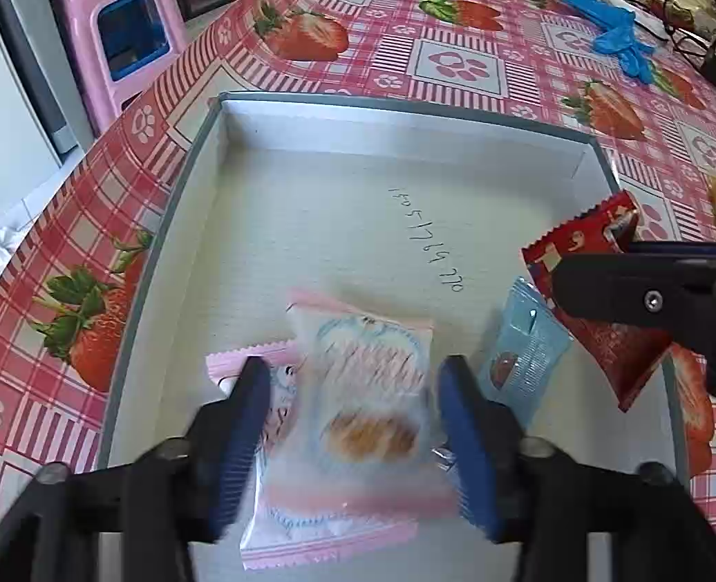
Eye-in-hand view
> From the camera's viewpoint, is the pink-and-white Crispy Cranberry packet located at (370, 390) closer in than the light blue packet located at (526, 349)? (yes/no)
yes
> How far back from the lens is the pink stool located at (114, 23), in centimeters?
approx. 82.0 centimeters
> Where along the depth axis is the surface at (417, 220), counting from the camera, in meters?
approx. 0.200 meters
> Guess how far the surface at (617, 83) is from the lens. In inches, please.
approx. 11.9 inches
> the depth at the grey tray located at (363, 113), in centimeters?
approx. 19.9 centimeters
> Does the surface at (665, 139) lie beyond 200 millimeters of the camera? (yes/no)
yes
